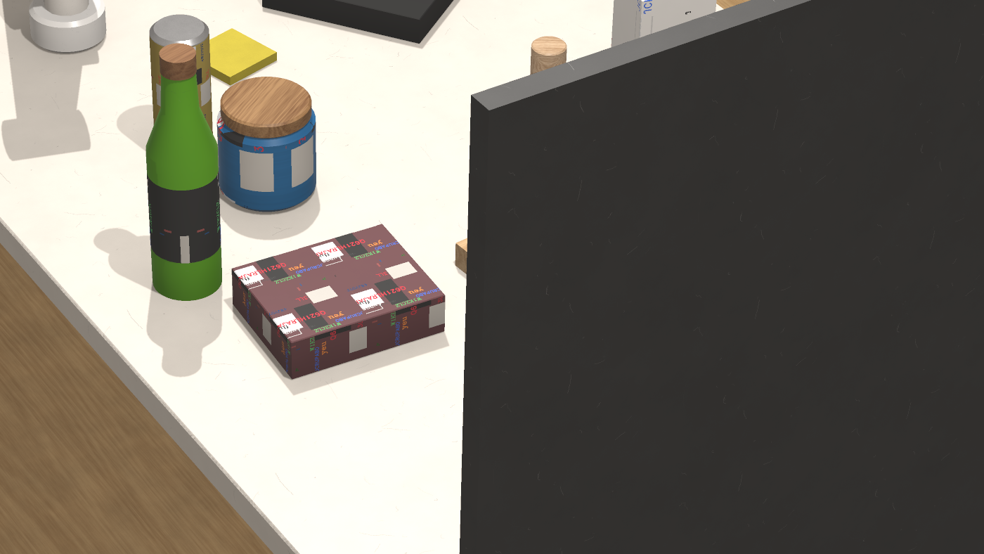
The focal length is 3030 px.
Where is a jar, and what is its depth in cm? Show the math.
Location: (266, 144)
Opposite edges: (264, 76), (269, 211)
Apparent span = sqrt((269 - 264)^2 + (211 - 76)^2) = 135 px
Physical span ≈ 12.0 cm
Depth = focal length * physical span / apparent span = 3030 * 12.0 / 135 = 269.3 cm
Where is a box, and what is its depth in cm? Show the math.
Location: (337, 300)
Opposite edges: (251, 327), (424, 272)
Apparent span = sqrt((424 - 251)^2 + (327 - 272)^2) = 182 px
Physical span ≈ 15.3 cm
Depth = focal length * physical span / apparent span = 3030 * 15.3 / 182 = 254.7 cm
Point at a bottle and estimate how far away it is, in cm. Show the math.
Location: (183, 185)
Opposite edges: (147, 173), (218, 170)
Apparent span = sqrt((218 - 147)^2 + (173 - 170)^2) = 71 px
Physical span ≈ 5.9 cm
Depth = focal length * physical span / apparent span = 3030 * 5.9 / 71 = 251.8 cm
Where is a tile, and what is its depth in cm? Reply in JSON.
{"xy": [237, 56], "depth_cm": 287.9}
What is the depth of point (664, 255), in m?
1.982
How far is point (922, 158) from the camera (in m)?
2.082
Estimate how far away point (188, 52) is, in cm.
247.2
